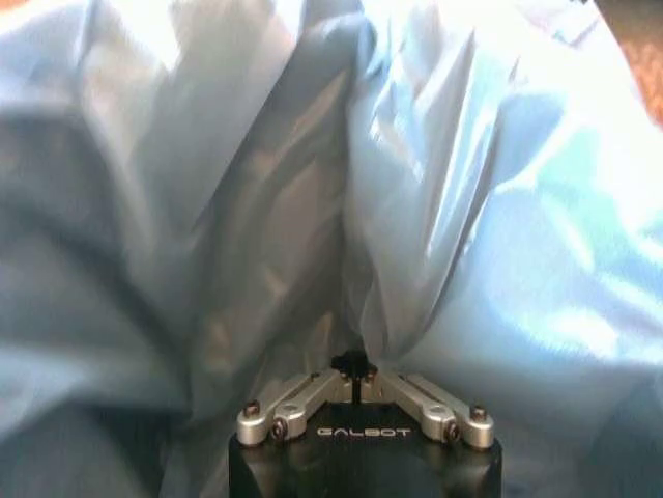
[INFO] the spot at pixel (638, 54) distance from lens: 59.8 cm
